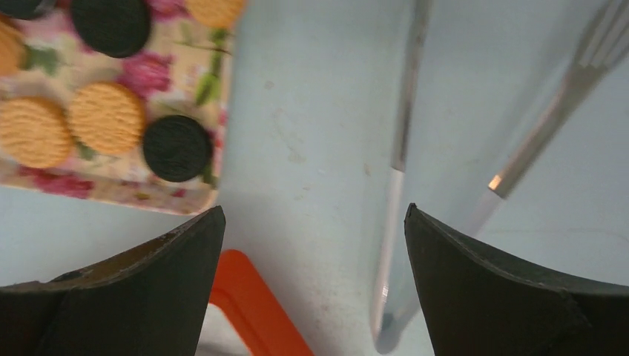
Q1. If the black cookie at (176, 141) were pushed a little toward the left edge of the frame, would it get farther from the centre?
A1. yes

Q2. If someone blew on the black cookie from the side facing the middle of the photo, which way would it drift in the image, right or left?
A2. left

